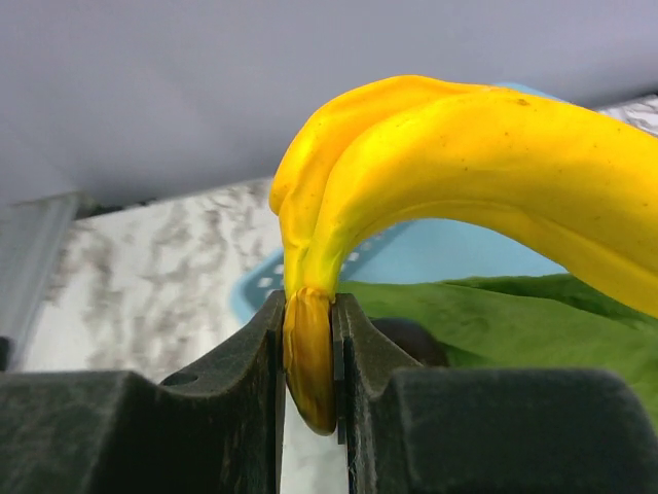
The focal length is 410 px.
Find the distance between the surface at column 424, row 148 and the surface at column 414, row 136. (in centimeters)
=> 0.5 centimeters
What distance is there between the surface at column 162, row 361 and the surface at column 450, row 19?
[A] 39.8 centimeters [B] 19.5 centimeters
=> [A] 39.8 centimeters
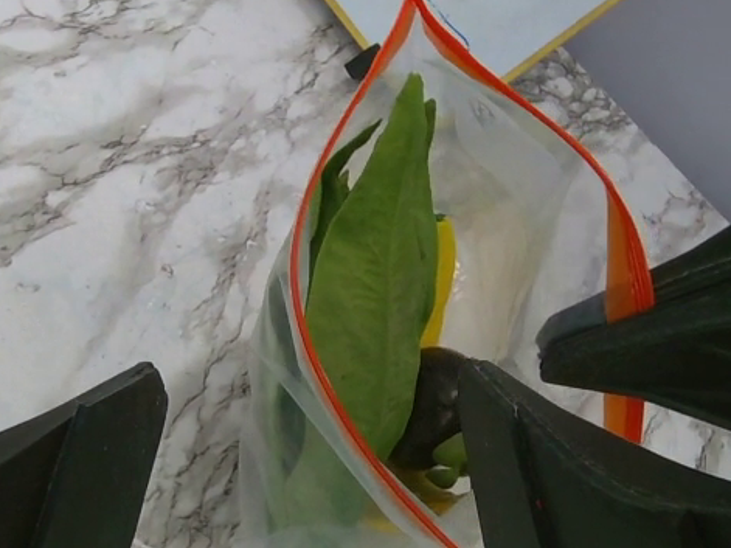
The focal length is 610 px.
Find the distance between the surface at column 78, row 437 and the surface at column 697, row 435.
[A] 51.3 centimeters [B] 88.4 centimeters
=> [A] 51.3 centimeters
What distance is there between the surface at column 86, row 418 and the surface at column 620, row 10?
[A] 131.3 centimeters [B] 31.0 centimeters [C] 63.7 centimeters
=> [C] 63.7 centimeters
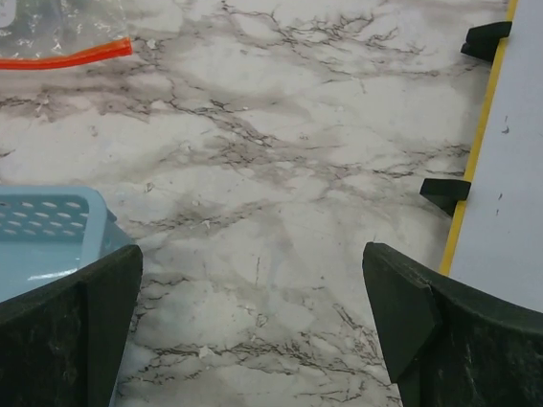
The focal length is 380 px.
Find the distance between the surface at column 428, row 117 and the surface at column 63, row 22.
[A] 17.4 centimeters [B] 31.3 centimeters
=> [B] 31.3 centimeters
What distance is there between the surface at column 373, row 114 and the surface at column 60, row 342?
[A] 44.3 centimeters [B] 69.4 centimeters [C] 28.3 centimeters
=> [C] 28.3 centimeters
